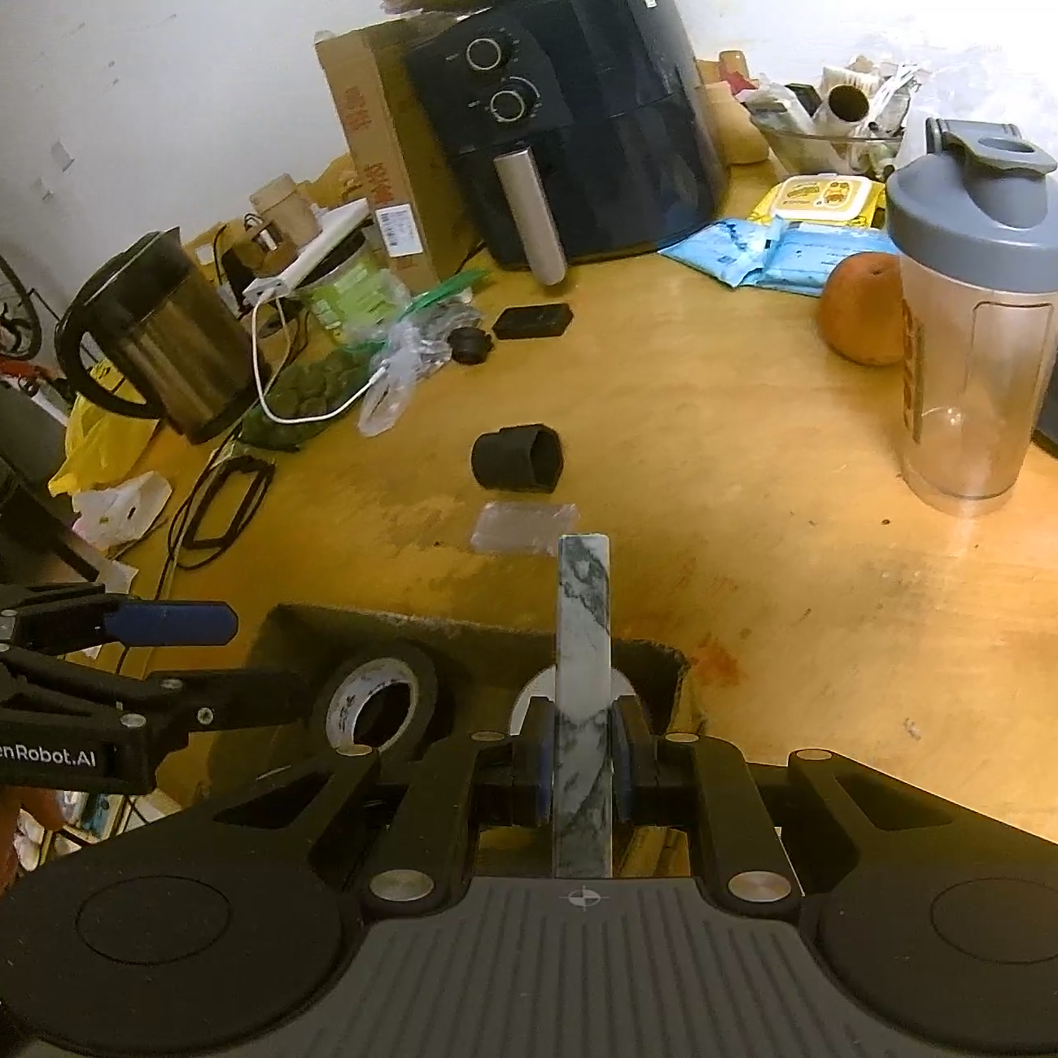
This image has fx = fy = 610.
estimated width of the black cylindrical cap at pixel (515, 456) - 1.6 inches
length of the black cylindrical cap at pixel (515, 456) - 2.3 inches
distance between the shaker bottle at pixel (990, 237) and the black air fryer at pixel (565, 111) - 16.1 inches
